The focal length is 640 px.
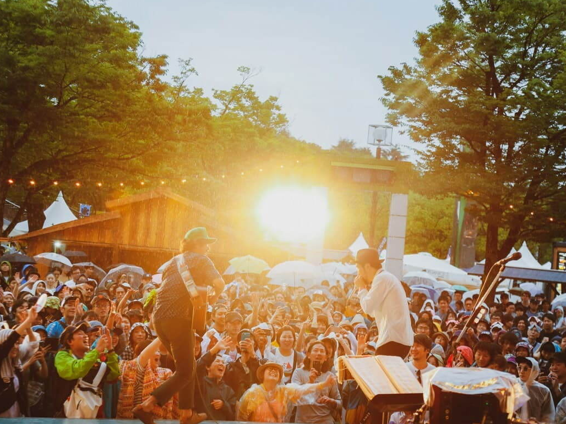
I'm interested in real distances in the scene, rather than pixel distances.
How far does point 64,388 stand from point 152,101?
64.6 feet

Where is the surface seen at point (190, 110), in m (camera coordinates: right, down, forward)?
(-3.78, -4.17, 26.21)

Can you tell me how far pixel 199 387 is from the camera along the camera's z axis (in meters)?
7.11

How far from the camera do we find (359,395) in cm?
769

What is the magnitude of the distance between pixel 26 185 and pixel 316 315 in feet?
61.0

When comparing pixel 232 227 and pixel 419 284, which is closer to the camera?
pixel 419 284

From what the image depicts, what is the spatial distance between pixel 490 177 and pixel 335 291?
657cm

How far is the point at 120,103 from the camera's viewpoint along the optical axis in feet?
78.8

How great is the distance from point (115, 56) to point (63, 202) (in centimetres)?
1473

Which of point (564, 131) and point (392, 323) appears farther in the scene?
point (564, 131)

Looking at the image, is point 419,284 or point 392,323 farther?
point 419,284

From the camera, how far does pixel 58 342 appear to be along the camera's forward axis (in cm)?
749

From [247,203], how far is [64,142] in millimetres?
17439

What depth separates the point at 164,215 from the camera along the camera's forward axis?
27.6 meters

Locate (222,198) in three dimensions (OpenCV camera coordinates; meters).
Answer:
(-3.77, -0.85, 39.63)

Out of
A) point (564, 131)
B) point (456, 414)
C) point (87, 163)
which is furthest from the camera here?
point (87, 163)

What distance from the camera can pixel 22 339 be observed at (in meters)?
6.46

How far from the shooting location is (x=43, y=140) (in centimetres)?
2508

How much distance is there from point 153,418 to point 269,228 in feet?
99.8

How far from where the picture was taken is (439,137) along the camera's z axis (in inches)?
902

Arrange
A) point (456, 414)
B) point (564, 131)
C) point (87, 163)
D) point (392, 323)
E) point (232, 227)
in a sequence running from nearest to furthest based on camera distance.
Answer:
point (456, 414) → point (392, 323) → point (564, 131) → point (87, 163) → point (232, 227)

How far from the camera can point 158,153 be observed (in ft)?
84.5

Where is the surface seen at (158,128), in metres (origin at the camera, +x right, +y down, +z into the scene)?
(-4.89, -3.30, 25.17)
